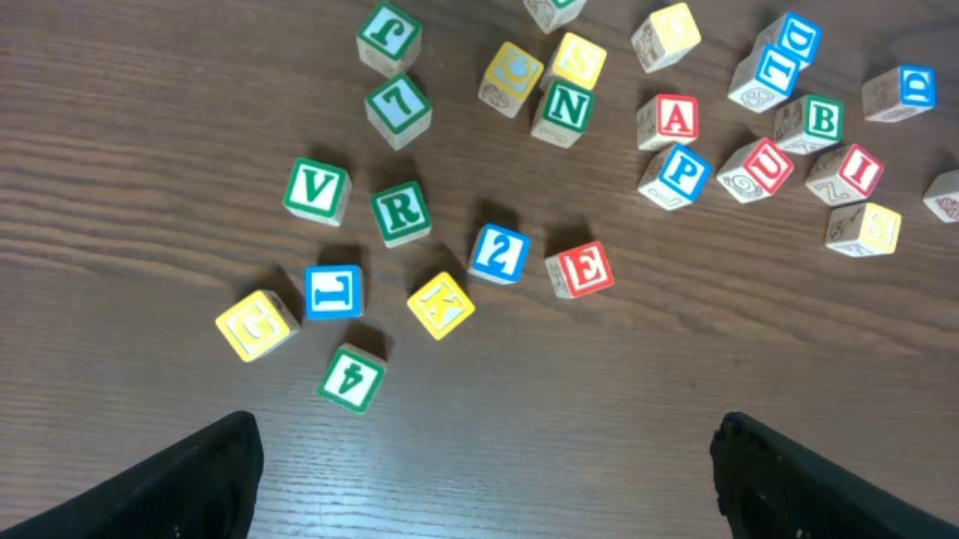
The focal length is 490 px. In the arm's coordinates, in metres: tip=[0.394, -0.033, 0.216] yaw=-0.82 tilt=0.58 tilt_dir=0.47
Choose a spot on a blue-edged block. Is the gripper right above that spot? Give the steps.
Blue-edged block: at (334, 282)
Where the gripper would land: (418, 356)
Error right in the picture ≈ -0.051 m
Error up in the picture ≈ 0.045 m
Picture right, in the arm's axes = (cos(yaw), sin(yaw)) = (cos(-0.82), sin(-0.82)) = (0.682, -0.731)
Picture up, in the arm's axes = (-sin(yaw), cos(yaw)) = (0.731, 0.682)
Move = error right × picture right + error up × picture up = -0.051 × (0.682, -0.731) + 0.045 × (0.731, 0.682) = (-0.002, 0.068) m
Goal = tip + move = (0.394, -0.033) + (-0.002, 0.068) = (0.392, 0.035) m
Distance to move = √((-0.002)² + 0.068²) = 0.068 m
Lined up (within 0.02 m)? 0.068 ≥ 0.02, so no
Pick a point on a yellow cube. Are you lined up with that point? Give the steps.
Yellow cube: at (577, 60)
Where the gripper would land: (418, 356)
Error right in the picture ≈ 0.094 m
Error up in the picture ≈ 0.191 m
Picture right, in the arm's axes = (cos(yaw), sin(yaw)) = (cos(-0.82), sin(-0.82)) = (0.682, -0.731)
Picture up, in the arm's axes = (-sin(yaw), cos(yaw)) = (0.731, 0.682)
Move = error right × picture right + error up × picture up = 0.094 × (0.682, -0.731) + 0.191 × (0.731, 0.682) = (0.204, 0.062) m
Goal = tip + move = (0.394, -0.033) + (0.204, 0.062) = (0.598, 0.029) m
Distance to move = √(0.204² + 0.062²) = 0.213 m
Lined up (within 0.02 m)? 0.213 ≥ 0.02, so no
